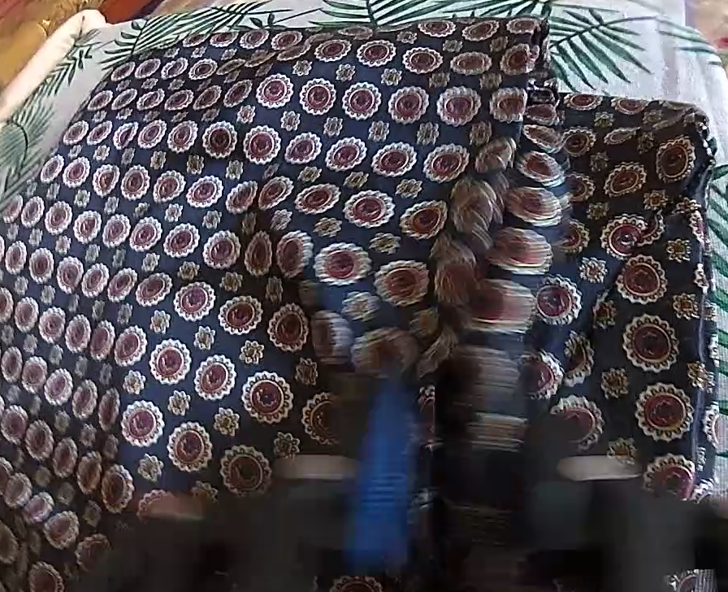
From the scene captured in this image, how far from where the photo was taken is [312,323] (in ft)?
0.45

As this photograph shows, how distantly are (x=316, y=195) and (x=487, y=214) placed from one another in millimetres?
55

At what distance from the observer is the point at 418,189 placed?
0.15m

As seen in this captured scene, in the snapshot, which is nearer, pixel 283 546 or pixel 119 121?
pixel 283 546

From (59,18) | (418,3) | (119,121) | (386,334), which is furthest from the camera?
(59,18)

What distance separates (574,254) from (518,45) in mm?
91

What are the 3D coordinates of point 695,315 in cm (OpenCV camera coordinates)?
(8.0, 0.6, 10.6)

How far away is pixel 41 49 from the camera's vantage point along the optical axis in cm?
32.4

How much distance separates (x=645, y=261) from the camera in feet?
0.38

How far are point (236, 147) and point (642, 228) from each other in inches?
5.43

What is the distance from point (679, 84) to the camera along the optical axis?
6.59 inches

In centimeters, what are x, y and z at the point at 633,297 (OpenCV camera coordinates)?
(6.5, 0.1, 11.2)

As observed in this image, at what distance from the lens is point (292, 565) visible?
0.06 meters

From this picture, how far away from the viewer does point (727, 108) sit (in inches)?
6.07

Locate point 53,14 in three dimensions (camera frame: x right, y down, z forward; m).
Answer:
(-0.279, -0.222, 0.322)

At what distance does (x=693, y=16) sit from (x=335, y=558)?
0.88 metres

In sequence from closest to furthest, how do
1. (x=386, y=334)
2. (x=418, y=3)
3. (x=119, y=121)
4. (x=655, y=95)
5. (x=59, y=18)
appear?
(x=386, y=334)
(x=655, y=95)
(x=119, y=121)
(x=418, y=3)
(x=59, y=18)

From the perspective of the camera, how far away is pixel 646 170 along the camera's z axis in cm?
12.5

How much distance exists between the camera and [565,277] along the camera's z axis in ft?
0.39

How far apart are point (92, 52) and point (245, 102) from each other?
0.853ft

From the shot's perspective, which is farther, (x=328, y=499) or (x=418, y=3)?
(x=418, y=3)

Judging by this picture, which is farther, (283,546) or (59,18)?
(59,18)

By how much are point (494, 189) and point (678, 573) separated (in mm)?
106
